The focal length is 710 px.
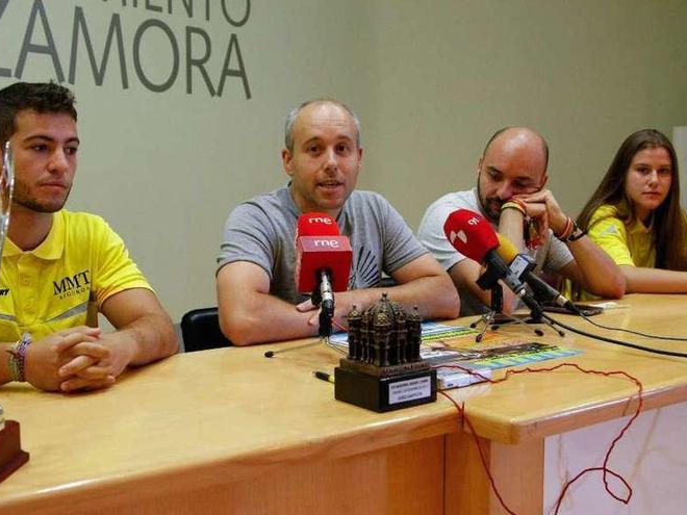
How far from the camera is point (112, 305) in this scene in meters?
1.69

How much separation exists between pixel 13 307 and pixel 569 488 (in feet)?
4.03

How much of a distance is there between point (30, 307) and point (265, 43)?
69.7 inches

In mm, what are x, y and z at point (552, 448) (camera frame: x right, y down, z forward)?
(341, 313, 1180)

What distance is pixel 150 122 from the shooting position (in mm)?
2690

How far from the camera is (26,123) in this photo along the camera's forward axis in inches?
62.6

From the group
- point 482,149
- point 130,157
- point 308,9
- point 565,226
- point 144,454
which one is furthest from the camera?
point 482,149

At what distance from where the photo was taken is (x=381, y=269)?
2.20m

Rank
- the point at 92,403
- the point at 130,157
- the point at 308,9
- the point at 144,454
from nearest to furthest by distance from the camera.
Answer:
the point at 144,454 < the point at 92,403 < the point at 130,157 < the point at 308,9

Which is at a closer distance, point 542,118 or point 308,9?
point 308,9

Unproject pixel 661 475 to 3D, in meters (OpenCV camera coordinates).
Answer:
(0.61, 0.42, 1.40)

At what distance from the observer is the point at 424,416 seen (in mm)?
1064

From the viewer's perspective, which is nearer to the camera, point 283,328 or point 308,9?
point 283,328

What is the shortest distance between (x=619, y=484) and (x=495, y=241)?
0.56m

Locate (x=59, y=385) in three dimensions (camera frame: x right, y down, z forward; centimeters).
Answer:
(-48, 22, 119)

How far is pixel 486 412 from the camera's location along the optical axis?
3.48 ft

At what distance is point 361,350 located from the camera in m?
1.13

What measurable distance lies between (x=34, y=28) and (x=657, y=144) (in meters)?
2.29

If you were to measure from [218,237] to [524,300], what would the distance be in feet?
5.32

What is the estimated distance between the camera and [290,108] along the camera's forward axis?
3.11 m

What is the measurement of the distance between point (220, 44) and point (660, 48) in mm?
3238

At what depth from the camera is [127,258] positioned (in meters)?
1.77
